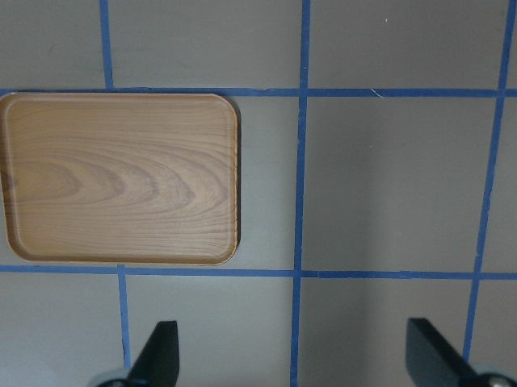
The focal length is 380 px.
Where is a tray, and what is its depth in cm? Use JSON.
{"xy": [115, 177], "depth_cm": 48.9}
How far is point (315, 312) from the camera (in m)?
0.522
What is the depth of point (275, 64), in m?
0.459
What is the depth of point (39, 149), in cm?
48.3
